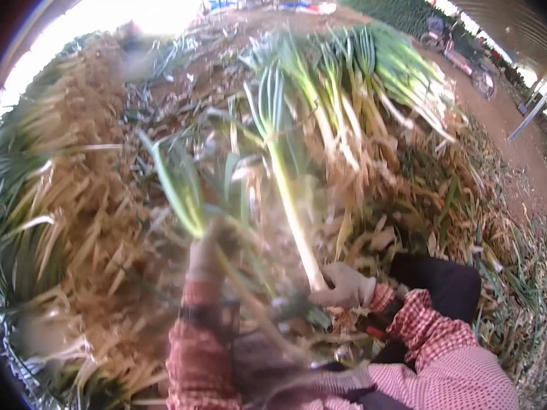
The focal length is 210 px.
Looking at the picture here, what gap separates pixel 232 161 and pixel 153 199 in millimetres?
570

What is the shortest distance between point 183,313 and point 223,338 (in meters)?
0.08

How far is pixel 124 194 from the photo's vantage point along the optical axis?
2.805ft

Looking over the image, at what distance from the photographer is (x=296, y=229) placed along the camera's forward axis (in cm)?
37.2

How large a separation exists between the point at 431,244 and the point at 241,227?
75.2 cm

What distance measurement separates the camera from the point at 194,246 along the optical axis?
35.9cm

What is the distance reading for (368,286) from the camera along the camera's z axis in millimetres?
302

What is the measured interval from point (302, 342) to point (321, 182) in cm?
50.4

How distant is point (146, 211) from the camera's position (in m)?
0.87

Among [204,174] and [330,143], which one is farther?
[204,174]

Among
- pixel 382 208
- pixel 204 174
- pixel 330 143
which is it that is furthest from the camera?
pixel 204 174

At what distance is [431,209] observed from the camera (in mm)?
739

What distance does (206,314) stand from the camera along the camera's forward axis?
0.29 meters

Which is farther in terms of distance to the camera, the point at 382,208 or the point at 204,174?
the point at 204,174

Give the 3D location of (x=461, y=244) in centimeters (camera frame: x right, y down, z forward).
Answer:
(79.3, 15.5, 61.4)

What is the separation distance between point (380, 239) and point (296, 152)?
43.1 centimetres

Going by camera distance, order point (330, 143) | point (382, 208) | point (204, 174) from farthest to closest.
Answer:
point (204, 174)
point (382, 208)
point (330, 143)

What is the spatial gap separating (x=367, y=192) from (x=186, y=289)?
1.567ft

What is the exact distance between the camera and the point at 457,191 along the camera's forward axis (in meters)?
0.71

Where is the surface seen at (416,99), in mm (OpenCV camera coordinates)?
(666, -524, 740)

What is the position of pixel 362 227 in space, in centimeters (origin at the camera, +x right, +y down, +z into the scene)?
(34.8, 8.5, 76.9)

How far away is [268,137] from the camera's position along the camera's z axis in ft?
1.56
